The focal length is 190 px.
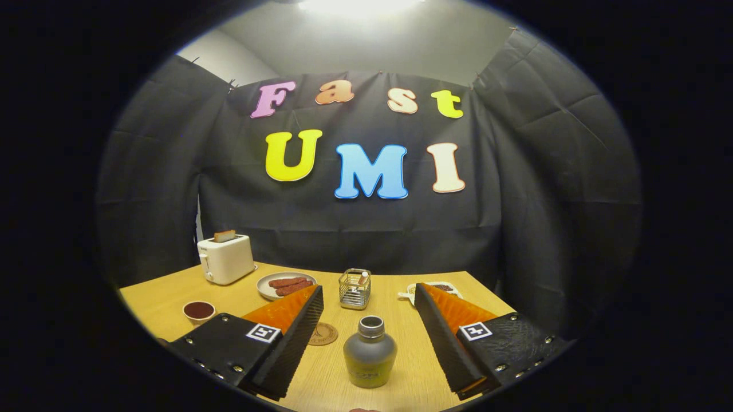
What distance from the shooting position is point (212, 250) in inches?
16.71

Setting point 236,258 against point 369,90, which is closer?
point 236,258

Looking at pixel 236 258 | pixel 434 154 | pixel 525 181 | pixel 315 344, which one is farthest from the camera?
pixel 434 154

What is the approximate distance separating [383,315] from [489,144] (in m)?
1.01

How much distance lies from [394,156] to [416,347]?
851 millimetres

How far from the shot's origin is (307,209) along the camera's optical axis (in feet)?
2.77

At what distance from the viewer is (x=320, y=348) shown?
0.25 metres

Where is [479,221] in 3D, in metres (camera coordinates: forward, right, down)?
(0.801, 0.524, 0.042)

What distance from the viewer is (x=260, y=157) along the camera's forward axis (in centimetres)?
85.6

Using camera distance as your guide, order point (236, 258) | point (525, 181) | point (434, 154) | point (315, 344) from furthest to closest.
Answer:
1. point (434, 154)
2. point (525, 181)
3. point (236, 258)
4. point (315, 344)

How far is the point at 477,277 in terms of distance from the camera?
798 mm

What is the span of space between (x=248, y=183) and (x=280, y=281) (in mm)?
649

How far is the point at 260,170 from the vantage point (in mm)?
853

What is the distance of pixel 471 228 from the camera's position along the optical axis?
2.657 ft

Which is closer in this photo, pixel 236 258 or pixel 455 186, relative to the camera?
pixel 236 258

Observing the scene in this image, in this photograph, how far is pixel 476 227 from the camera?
0.80 m

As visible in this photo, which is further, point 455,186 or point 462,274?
point 455,186

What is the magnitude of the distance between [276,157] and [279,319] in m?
0.98

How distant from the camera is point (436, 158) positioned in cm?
84.3

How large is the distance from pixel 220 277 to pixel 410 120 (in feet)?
3.79

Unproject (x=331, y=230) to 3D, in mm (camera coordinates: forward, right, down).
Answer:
(839, -179, 90)

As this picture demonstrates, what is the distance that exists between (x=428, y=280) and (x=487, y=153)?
0.77m

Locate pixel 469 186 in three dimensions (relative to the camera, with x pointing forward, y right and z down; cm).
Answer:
(82.7, 48.6, -15.5)
